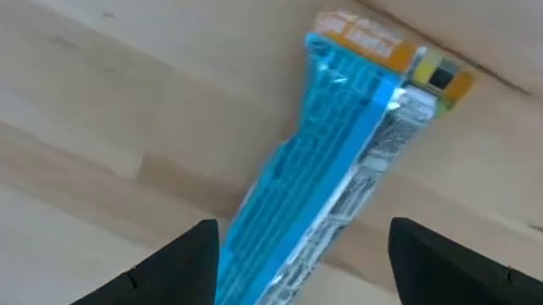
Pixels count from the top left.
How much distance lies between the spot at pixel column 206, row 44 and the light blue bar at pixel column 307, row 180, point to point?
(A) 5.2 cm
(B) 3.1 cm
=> A
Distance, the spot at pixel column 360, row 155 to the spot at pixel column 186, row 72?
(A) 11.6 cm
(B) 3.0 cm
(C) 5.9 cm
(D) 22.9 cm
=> C
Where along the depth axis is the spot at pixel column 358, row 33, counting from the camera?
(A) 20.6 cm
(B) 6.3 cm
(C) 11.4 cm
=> C
